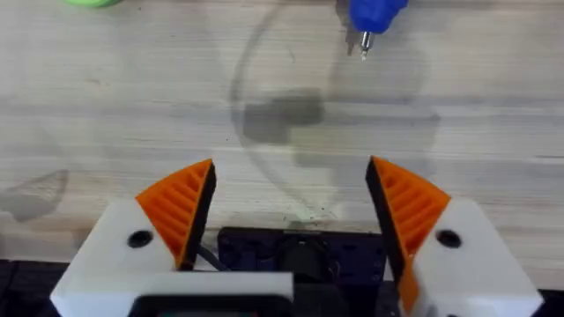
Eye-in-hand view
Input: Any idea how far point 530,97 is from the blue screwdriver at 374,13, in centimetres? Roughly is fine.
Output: ~19 centimetres
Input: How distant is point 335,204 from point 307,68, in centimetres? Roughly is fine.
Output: ~16 centimetres
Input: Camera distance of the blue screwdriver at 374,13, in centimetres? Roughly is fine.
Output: ~25 centimetres
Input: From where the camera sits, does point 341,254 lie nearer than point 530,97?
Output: no
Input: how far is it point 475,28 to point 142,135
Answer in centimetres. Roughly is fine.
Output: ~34 centimetres
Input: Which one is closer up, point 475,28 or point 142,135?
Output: point 475,28
